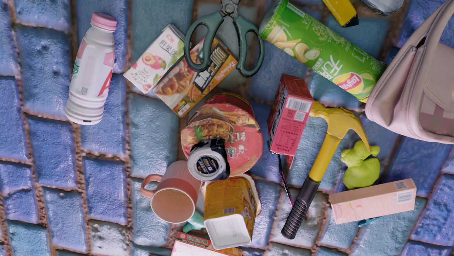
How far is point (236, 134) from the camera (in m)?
0.531
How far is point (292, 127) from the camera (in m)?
0.541
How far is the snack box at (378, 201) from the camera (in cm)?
65.3
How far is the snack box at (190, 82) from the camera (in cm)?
59.1
